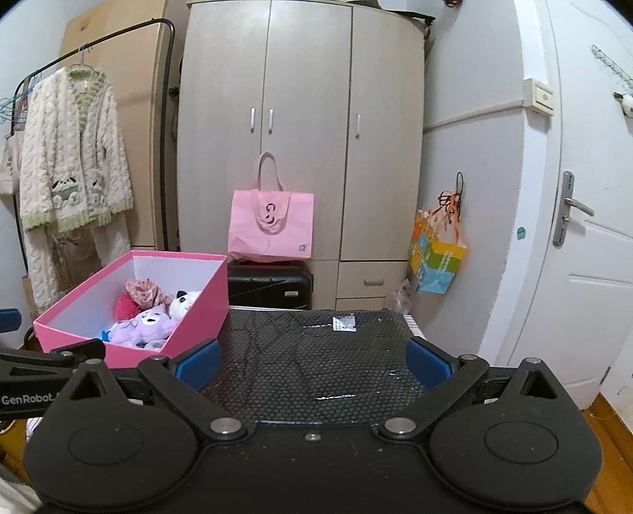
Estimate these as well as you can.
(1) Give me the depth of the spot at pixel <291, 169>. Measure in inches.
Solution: About 45.2 in
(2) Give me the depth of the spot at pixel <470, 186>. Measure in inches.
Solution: About 34.0 in
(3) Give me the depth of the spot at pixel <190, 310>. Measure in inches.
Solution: About 12.9 in
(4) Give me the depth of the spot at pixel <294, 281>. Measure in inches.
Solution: About 42.6 in
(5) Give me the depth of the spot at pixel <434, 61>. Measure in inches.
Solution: About 39.8 in
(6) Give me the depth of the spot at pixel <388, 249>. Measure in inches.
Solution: About 52.9 in
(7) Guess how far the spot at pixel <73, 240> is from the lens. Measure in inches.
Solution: About 44.8 in
